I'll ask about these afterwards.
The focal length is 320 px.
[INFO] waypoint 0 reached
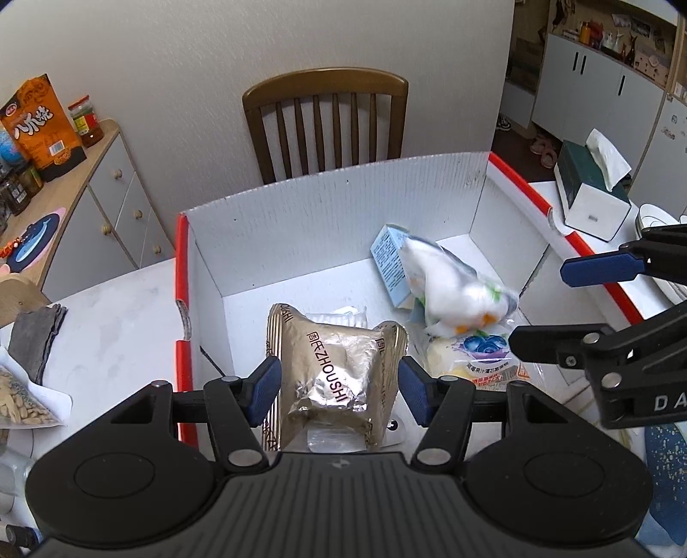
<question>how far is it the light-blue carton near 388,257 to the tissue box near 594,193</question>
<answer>29.5 cm</answer>
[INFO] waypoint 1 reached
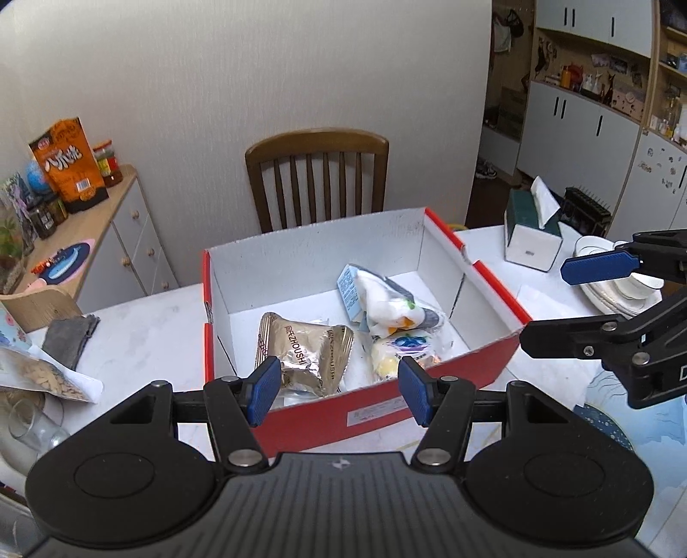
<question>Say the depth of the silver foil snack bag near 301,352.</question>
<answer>27.7 cm</answer>
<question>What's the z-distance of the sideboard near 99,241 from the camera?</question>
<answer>53.1 cm</answer>
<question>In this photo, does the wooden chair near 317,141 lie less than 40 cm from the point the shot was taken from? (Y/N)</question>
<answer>N</answer>
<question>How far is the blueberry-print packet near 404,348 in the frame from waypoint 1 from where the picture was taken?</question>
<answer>30.9 cm</answer>
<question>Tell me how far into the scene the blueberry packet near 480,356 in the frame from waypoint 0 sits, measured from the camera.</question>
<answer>20.0 cm</answer>
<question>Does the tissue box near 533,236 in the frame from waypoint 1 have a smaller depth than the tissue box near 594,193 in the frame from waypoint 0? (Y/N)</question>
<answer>N</answer>
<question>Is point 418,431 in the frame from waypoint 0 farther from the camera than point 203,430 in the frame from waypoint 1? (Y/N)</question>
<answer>N</answer>
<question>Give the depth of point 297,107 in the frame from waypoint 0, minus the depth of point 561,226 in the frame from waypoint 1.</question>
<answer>24.5 cm</answer>
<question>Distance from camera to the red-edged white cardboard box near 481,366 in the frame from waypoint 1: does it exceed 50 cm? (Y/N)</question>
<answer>N</answer>
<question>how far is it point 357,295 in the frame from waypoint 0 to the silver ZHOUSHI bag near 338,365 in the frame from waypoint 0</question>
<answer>12.5 cm</answer>
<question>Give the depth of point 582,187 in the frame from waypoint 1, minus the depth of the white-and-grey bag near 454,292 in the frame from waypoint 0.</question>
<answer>150.4 cm</answer>
